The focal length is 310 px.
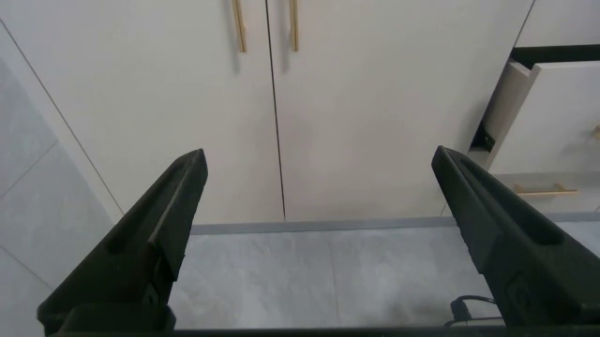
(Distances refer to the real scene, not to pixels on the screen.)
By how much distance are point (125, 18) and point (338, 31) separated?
335 millimetres

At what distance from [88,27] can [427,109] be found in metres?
0.60

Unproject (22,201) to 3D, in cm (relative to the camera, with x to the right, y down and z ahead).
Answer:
(-49.6, 5.2, 52.9)

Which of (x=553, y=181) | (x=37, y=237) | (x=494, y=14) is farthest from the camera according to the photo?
(x=553, y=181)

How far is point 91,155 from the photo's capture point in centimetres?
63.6

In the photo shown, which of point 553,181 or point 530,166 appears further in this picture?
point 553,181

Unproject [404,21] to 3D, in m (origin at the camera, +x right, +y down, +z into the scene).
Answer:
(0.168, -0.243, 0.477)

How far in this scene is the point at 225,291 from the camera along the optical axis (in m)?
0.80

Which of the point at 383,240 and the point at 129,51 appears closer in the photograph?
the point at 129,51

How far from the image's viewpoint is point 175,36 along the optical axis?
0.48m

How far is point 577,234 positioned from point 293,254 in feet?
2.78

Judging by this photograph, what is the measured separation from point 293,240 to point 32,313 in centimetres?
59.9

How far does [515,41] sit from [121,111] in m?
0.72

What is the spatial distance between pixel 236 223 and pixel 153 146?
300 millimetres

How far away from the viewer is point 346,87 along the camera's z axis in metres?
0.56

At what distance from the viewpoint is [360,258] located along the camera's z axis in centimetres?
85.4

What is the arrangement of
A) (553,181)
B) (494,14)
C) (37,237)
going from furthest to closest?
(553,181), (37,237), (494,14)

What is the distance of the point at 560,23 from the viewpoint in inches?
19.12

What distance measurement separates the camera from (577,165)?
596 mm

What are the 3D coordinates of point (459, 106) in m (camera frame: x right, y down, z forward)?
(0.314, -0.130, 0.586)

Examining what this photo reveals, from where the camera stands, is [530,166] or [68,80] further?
[530,166]

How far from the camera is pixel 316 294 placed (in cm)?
78.4

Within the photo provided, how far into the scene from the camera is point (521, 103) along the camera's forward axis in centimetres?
49.8
